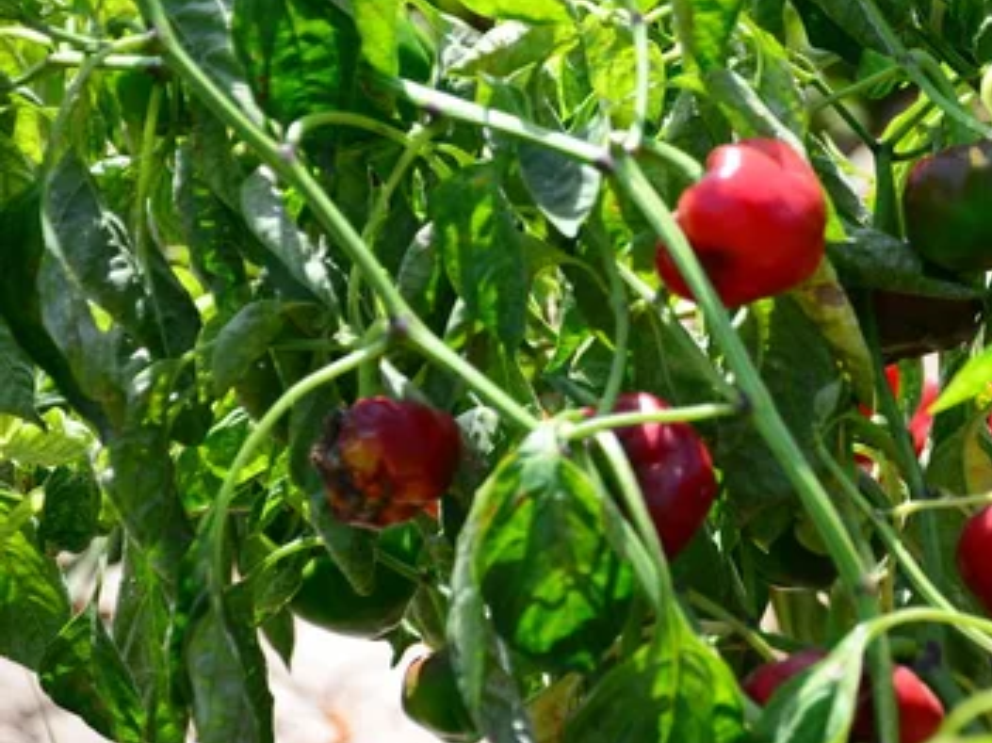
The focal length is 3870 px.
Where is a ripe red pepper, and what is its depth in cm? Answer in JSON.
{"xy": [863, 727], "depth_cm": 99.1}
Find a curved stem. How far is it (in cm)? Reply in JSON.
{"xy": [772, 436], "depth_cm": 99.2}
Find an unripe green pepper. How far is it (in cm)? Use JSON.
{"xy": [967, 204], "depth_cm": 108.3}
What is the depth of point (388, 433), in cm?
101.0
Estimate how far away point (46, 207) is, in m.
1.052
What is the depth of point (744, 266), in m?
1.015
